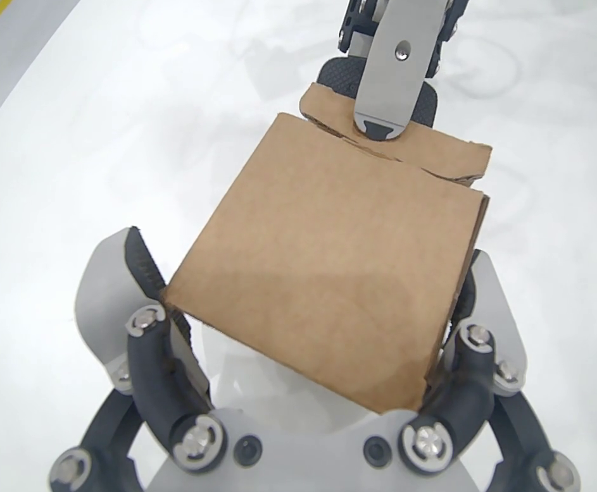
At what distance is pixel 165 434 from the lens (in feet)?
0.211

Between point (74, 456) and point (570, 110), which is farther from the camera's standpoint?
point (570, 110)

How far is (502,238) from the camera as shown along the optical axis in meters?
0.174

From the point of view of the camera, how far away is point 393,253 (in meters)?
0.101

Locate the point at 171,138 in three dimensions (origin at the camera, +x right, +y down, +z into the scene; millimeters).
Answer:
(-88, -74, 211)

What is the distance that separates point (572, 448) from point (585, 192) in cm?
15.5

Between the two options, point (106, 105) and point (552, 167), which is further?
point (106, 105)

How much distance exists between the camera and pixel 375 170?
11.2 centimetres

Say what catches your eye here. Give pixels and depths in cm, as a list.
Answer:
- carton (342,228): 10.4 cm

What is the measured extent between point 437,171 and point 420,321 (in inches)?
2.36

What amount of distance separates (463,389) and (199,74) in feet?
0.848

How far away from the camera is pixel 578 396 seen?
143 mm

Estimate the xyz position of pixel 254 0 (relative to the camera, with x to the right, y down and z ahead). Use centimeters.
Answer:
(-3.9, -21.9, 25.9)

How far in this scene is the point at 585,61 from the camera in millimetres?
222

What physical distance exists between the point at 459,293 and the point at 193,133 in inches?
7.65

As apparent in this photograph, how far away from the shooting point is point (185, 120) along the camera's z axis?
0.707ft

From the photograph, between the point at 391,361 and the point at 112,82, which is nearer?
the point at 391,361

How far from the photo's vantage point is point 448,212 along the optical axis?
4.19 inches
